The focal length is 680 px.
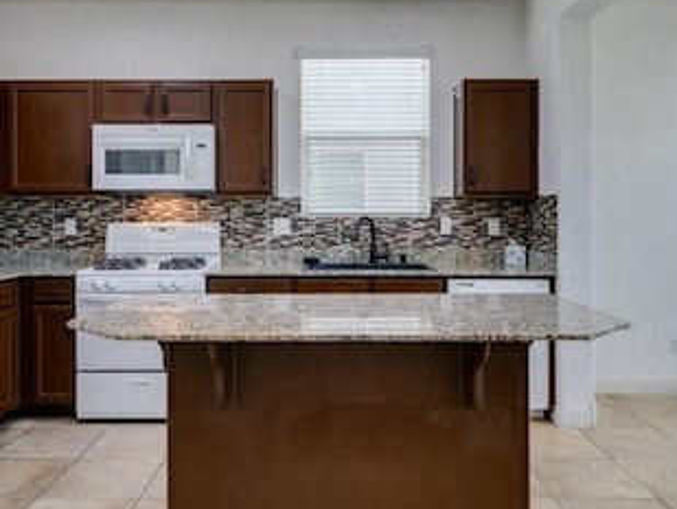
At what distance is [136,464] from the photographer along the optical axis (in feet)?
11.7

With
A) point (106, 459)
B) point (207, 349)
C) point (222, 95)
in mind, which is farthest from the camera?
point (222, 95)

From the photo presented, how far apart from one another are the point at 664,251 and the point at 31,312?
4.25 m

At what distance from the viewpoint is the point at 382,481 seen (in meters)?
2.45

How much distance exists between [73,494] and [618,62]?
4.32 metres

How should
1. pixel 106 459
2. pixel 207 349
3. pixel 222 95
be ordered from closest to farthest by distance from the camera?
pixel 207 349 → pixel 106 459 → pixel 222 95

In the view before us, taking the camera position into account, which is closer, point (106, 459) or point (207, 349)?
point (207, 349)

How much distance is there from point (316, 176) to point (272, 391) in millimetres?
2595

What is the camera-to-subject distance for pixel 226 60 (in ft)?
15.4

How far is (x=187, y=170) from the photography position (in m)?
4.35

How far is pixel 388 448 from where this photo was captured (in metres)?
2.45

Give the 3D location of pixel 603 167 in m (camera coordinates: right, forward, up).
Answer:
(1.85, 4.78, 0.62)

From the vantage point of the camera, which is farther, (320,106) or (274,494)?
(320,106)

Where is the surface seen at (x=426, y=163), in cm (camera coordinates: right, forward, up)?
(62, 480, 65)

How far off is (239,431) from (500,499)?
3.10 ft

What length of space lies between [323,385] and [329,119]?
273 centimetres

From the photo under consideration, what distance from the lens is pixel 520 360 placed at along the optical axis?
2405mm

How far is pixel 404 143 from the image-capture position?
189 inches

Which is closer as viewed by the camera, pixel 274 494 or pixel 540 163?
pixel 274 494

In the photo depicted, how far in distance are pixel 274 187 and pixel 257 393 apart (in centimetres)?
255

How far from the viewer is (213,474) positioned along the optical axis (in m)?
2.43

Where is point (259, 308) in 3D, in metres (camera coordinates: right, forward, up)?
(-0.29, 2.48, -0.19)

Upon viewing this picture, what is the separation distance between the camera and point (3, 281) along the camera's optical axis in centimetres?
391
